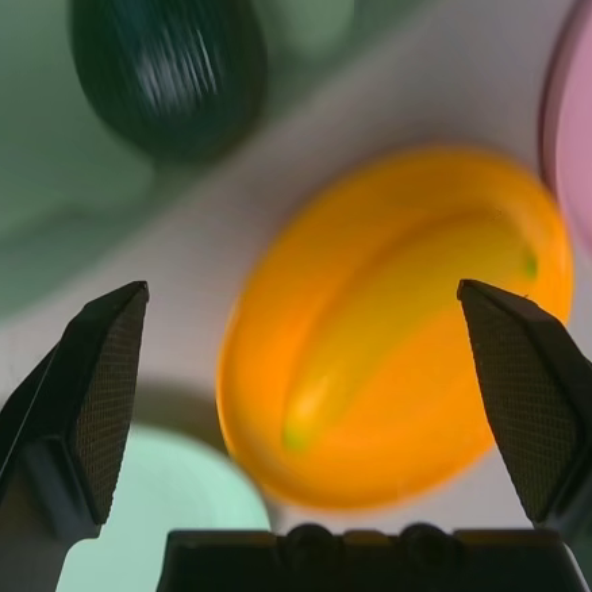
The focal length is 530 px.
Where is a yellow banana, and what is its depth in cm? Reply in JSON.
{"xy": [392, 300], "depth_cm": 25.3}
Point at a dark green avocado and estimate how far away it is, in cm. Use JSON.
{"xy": [166, 34], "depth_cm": 15.5}
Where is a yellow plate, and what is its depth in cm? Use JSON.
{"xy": [412, 429], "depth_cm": 29.4}
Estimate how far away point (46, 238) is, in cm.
20.9
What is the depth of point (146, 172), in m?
0.21
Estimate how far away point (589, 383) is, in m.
0.09
